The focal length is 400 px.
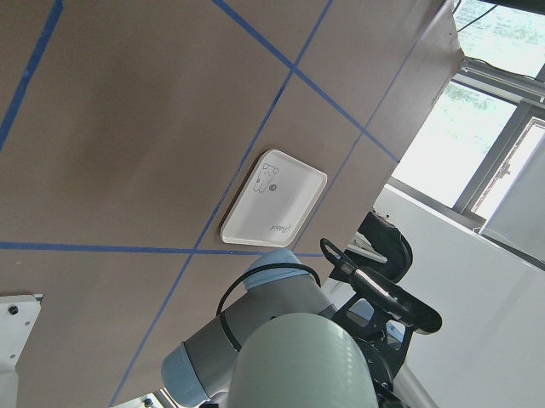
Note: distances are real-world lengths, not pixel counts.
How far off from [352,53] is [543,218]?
73.12 inches

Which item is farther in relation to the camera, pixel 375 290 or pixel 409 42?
pixel 409 42

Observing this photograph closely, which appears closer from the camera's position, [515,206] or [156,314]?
[156,314]

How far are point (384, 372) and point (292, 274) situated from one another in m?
0.190

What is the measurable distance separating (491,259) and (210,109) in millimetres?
2067

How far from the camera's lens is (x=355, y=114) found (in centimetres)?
97.2

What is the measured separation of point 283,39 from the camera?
2.148ft

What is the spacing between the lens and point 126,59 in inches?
18.87

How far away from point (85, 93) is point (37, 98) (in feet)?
0.172

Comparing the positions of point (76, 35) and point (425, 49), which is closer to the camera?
point (76, 35)

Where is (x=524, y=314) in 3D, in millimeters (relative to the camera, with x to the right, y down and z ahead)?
(1314, 566, 2048)

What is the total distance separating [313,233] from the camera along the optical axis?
1.166 metres

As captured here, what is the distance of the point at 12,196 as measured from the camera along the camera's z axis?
0.464 meters

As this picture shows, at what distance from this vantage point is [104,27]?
44.1cm

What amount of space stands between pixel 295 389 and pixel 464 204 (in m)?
2.647

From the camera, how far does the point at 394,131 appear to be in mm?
1206

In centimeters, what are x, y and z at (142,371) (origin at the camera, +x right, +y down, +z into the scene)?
(-28.7, 36.9, 87.4)

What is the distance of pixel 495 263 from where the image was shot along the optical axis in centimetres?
215.3

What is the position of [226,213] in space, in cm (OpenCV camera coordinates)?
(-9.2, 1.6, 79.9)

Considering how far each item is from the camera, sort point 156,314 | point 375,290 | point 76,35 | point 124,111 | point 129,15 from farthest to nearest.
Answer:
point 156,314
point 124,111
point 129,15
point 76,35
point 375,290

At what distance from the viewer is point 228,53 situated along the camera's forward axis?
58.9 cm

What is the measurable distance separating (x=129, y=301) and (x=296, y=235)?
501 mm

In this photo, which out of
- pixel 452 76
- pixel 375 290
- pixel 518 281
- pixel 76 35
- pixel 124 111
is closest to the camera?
pixel 375 290
